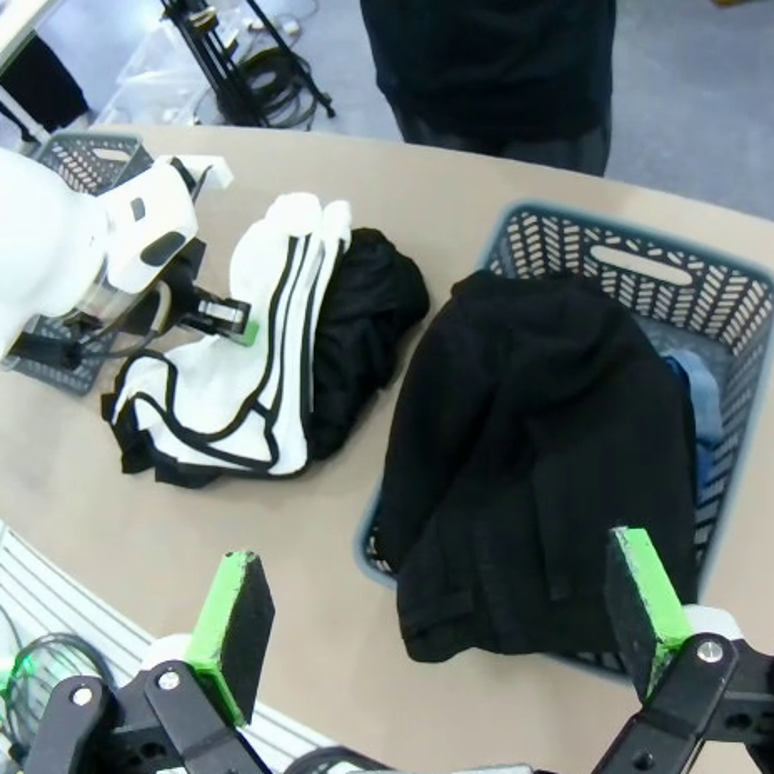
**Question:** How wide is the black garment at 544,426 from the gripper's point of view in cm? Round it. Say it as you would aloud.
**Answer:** Nineteen centimetres.

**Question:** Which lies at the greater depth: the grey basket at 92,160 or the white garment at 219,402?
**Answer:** The grey basket.

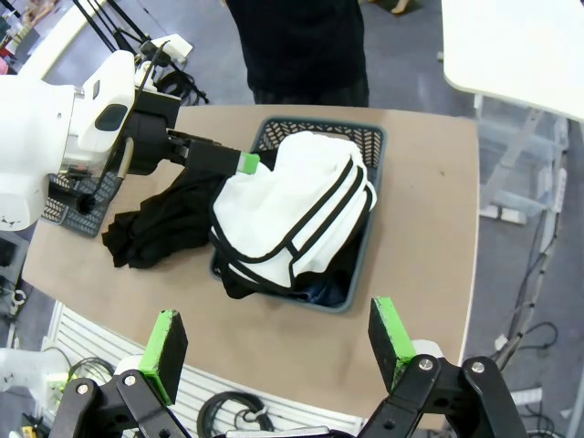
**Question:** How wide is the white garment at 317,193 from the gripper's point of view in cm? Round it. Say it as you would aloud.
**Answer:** Fifteen centimetres.

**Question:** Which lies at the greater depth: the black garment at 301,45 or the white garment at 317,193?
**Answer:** The black garment.

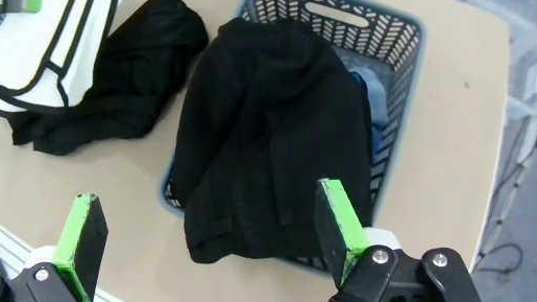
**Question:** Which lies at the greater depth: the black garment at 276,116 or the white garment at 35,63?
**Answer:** The white garment.

